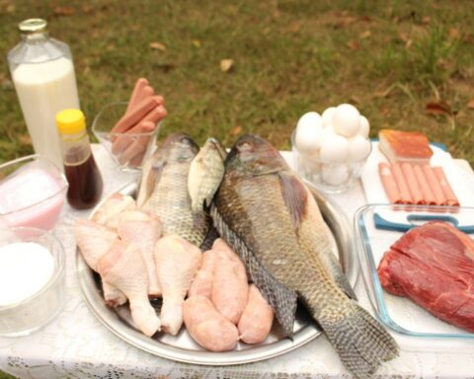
| the raw chicken drumstick at (175, 277) maximum length (cm) | 12.3 |
| bigger one among the raw chicken sausage at (228, 282) and the glass milk bottle at (43, 84) | glass milk bottle |
| the raw chicken drumstick at (175, 277) to the raw chicken sausage at (228, 282) straight line (cm) | 6.7 |
| the honey bottle at (78, 160) vs the raw chicken drumstick at (175, 277) nearer | raw chicken drumstick |
| object width the glass bowl of eggs at (331, 147) (cm) | 12.0 |
| width of the glass milk bottle at (43, 84) in scene (cm) | 9.3 |
| the honey bottle at (78, 160) estimated length (cm) | 14.6 |
| the silver metal platter real width (cm) | 30.7 |
